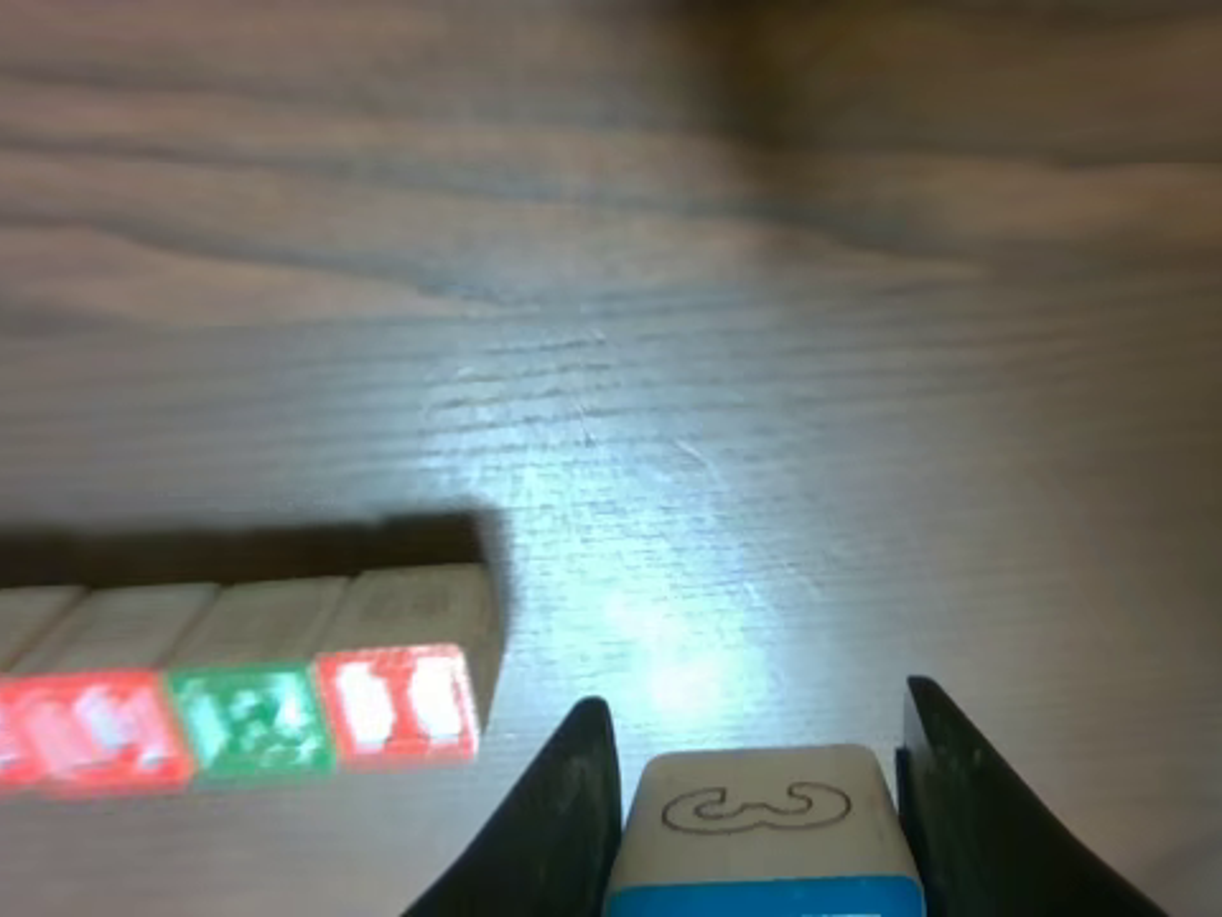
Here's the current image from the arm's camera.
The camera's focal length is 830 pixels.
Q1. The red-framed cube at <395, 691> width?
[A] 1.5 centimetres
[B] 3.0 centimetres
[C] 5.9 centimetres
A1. [B]

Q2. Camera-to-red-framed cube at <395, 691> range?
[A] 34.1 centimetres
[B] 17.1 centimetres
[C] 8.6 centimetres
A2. [B]

